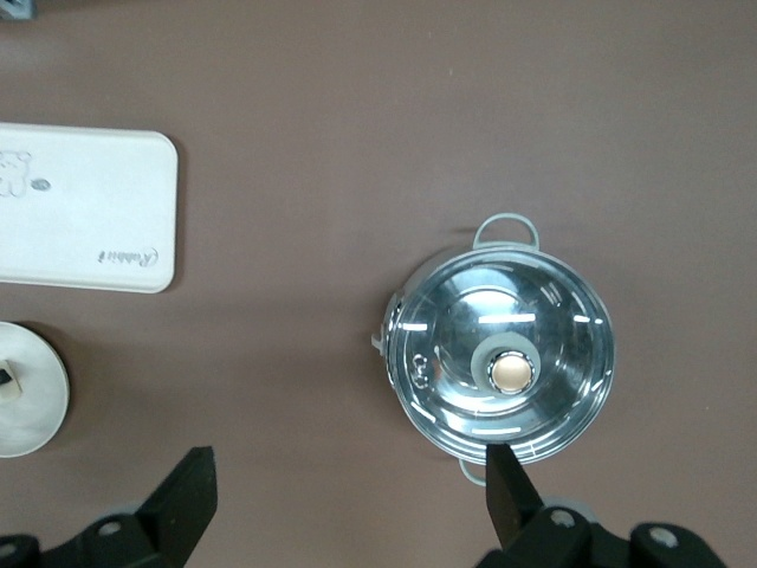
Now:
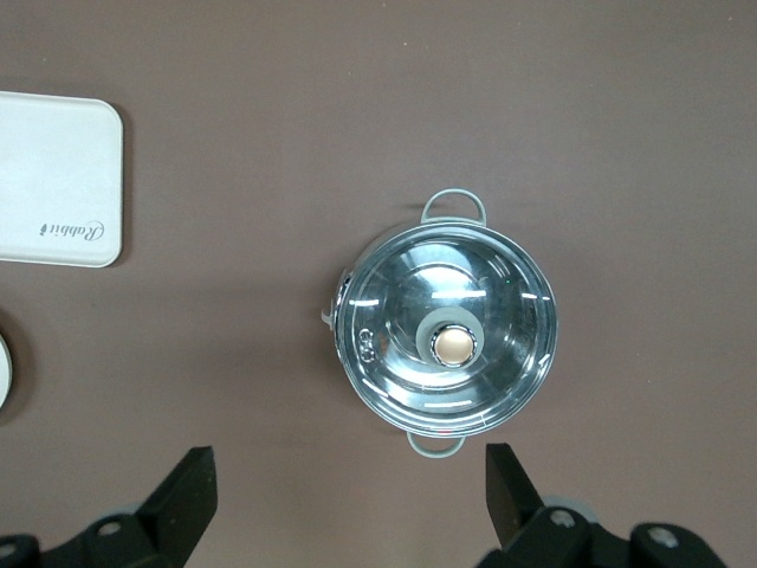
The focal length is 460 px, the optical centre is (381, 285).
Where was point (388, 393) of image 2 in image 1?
[440, 419]
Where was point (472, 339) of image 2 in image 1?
[530, 365]
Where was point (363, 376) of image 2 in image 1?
[416, 403]
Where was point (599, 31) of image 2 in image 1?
[647, 53]
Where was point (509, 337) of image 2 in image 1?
[560, 362]
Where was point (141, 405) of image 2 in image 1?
[190, 428]
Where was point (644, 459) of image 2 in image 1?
[705, 491]
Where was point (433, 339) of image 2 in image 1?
[490, 365]
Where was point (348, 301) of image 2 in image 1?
[400, 326]
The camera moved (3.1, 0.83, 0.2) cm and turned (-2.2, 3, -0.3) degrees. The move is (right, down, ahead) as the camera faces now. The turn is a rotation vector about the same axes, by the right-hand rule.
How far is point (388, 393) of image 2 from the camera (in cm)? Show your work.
In image 1: (440, 419)
Lens distortion: small
Corrected for the turn = (440, 419) rotated by (2.2, -3, 0.3) degrees = (415, 400)
Shift in x = 415 - 388 = 27 px
Pixels from centre = 415 - 381 = 34 px
Depth = (focal length · move right - pixels from centre · move ahead) / shift = (460 · 3.1 - 34 · 0.2) / 27 = (1426 - 6.8) / 27 = 1419.2 / 27 = 52.6 cm
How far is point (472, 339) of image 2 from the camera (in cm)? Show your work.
In image 1: (530, 365)
Lens distortion: small
Corrected for the turn = (530, 365) rotated by (2.2, -3, 0.3) degrees = (503, 347)
Shift in x = 503 - 472 = 31 px
Pixels from centre = 503 - 381 = 122 px
Depth = (focal length · move right - pixels from centre · move ahead) / shift = (460 · 3.1 - 122 · 0.2) / 31 = (1426 - 24.4) / 31 = 1401.6 / 31 = 45.2 cm
